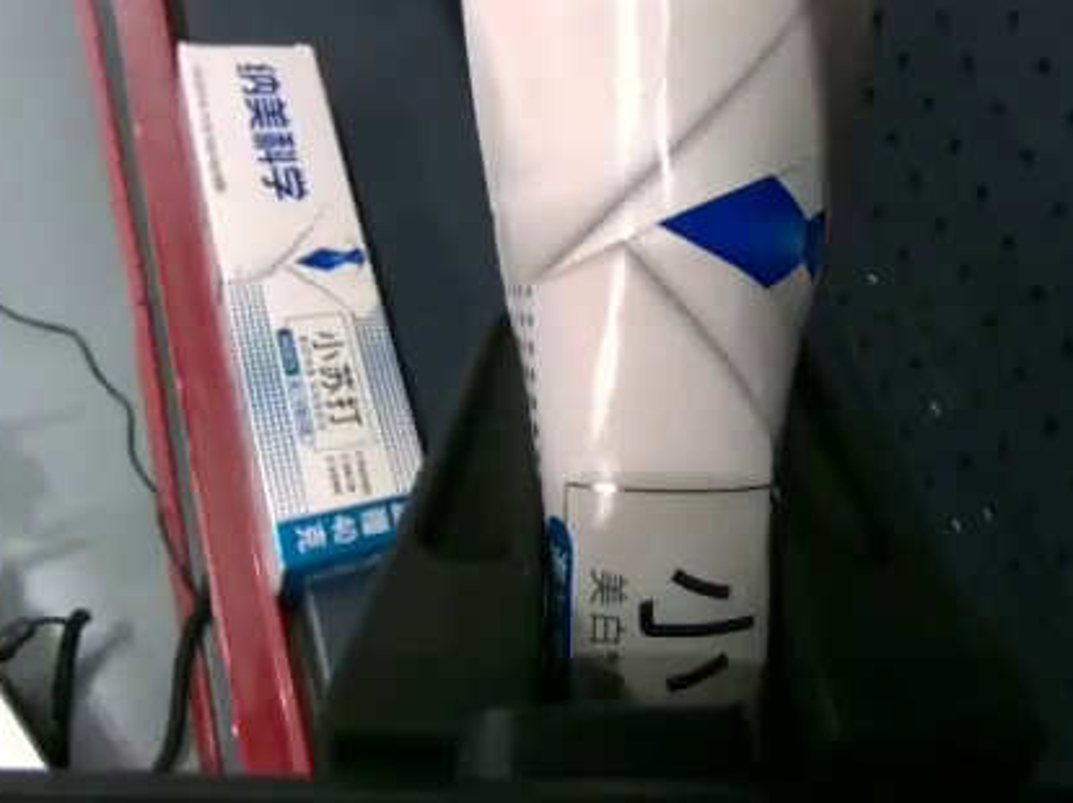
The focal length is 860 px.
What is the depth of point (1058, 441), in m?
0.356
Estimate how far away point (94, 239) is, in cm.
117.4
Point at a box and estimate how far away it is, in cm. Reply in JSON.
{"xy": [322, 392], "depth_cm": 31.0}
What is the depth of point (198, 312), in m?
0.361
